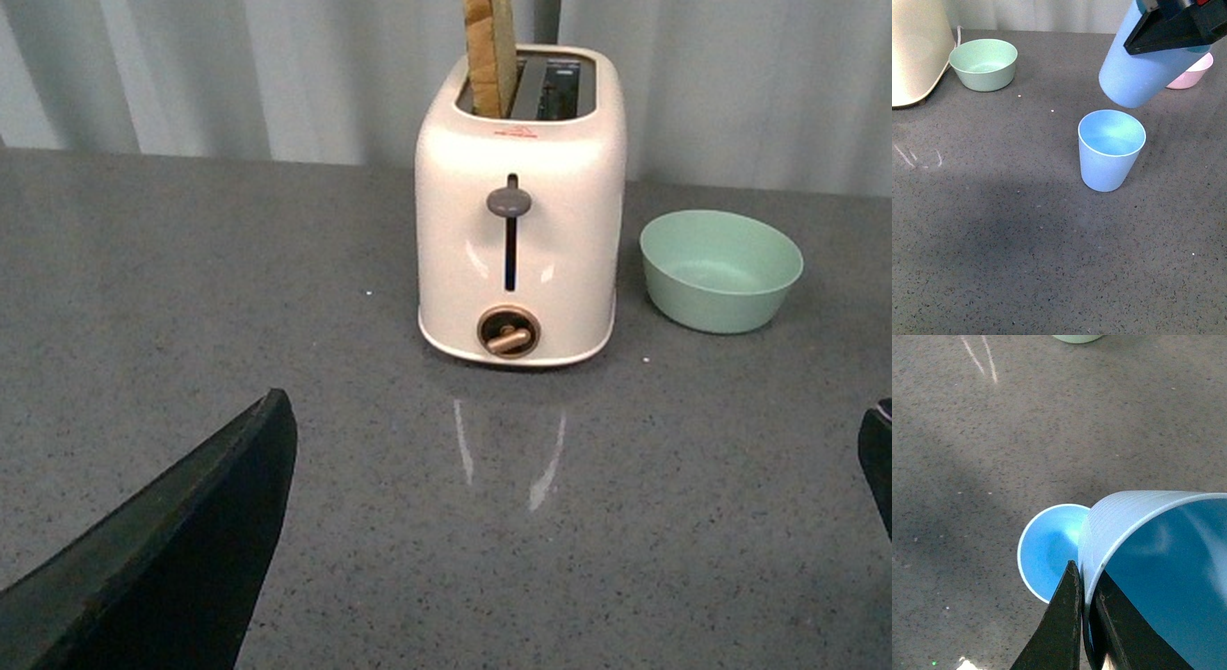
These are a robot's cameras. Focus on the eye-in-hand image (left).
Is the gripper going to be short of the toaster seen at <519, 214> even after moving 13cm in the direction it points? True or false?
true

